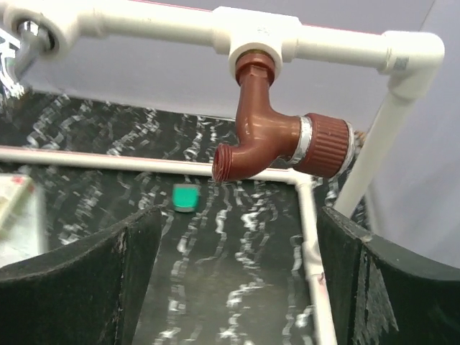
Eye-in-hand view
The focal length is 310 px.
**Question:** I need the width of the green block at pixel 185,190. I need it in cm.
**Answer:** 4.5 cm

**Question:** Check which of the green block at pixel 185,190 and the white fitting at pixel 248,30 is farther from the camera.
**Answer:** the green block

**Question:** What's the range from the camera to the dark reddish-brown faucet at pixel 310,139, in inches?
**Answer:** 6.8 in

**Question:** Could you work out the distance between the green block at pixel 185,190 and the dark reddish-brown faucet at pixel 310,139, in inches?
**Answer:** 17.2 in

